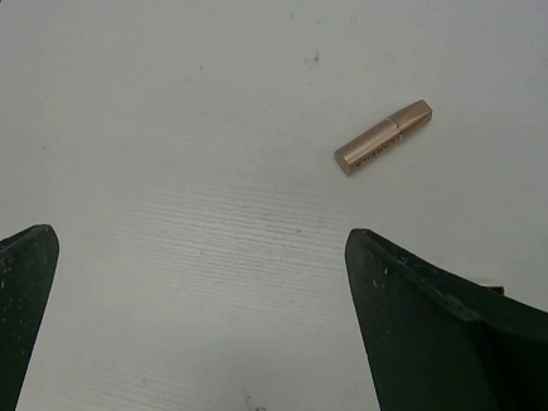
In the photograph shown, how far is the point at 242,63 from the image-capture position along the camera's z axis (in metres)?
0.406

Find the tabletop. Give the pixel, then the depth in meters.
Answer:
(199, 34), 0.410 meters

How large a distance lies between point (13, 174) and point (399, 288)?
362 millimetres

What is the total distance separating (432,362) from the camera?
0.320 ft

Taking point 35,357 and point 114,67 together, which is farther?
point 114,67

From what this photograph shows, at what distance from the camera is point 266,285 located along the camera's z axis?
36.9 cm

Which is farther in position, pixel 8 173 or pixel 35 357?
pixel 8 173

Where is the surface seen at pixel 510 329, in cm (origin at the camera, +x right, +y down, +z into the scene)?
(3.5, 1.8, 7.8)

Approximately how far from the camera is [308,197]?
1.259ft

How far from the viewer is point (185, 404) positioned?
350 millimetres

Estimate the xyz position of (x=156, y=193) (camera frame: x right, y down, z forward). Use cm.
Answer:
(-9.2, -0.9, 38.1)

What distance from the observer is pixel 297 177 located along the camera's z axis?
38.7 cm

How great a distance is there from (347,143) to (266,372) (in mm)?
183

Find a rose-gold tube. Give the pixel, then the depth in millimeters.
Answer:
[383,136], 378 millimeters

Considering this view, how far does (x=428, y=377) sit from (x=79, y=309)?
0.318 meters

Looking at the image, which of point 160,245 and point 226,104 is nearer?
point 160,245

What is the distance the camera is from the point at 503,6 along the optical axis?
1.390 feet

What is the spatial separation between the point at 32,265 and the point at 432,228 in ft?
1.031

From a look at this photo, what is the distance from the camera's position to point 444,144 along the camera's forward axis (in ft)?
1.300
